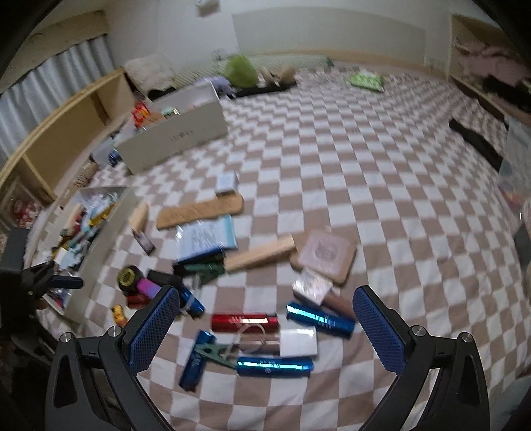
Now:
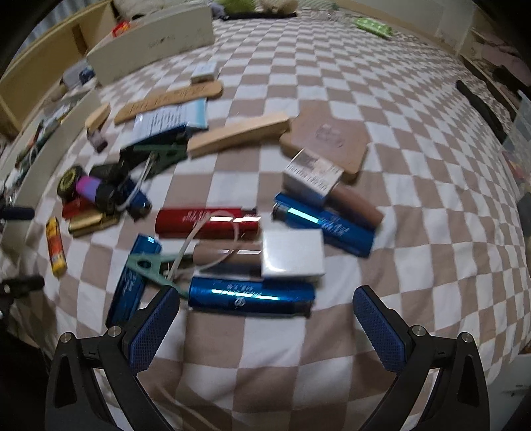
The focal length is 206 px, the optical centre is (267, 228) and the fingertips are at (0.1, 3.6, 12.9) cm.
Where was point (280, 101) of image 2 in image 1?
[290, 215]
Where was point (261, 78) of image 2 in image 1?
[273, 187]
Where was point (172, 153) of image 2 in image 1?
[214, 271]
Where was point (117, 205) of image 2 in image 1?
[180, 308]
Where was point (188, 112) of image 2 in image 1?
[220, 232]
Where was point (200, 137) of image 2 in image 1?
[233, 259]
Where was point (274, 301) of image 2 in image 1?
[288, 368]
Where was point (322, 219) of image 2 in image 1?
[319, 316]
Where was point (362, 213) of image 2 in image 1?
[346, 311]
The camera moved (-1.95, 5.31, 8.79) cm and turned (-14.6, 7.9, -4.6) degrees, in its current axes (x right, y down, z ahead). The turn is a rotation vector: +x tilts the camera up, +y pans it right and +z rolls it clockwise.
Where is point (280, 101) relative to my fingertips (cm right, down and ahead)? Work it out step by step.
In image 1: (290, 215)
Lens distortion: too large to triangulate
Depth ~ 20.8 cm
Right of the camera ~ 1.6 cm
Down from the camera ~ -14.9 cm
Offset = (right, down, depth) - fingertips = (1.6, -14.9, 20.8) - (0.1, 3.6, 12.9) = (1.5, -18.5, 7.9) cm
Is that point where the fingertips would close? no
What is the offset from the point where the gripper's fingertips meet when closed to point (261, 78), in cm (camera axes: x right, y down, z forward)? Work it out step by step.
In image 1: (273, 187)
Lens distortion: too large to triangulate
Depth ~ 23.3 cm
Right of the camera ~ -0.8 cm
Down from the camera ~ -21.2 cm
Offset = (right, down, depth) - fingertips = (-0.8, -21.2, 23.3) - (0.1, 3.6, 12.9) = (-0.9, -24.8, 10.4) cm
Is that point where the fingertips would close? no
